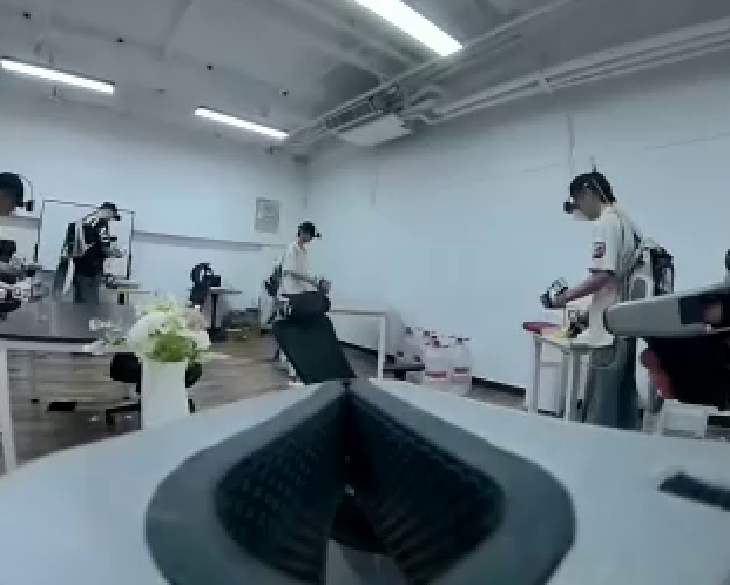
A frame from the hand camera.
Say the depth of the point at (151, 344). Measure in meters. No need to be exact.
Maybe 0.61 m.
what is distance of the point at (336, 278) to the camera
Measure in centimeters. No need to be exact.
Close to 534 cm.
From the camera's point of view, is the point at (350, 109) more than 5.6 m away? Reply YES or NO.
NO
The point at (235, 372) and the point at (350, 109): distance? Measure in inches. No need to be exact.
Approximately 132 in.
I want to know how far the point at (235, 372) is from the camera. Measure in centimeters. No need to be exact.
It's 374 cm away.
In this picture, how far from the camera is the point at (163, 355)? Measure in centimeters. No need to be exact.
I'd say 62 cm.
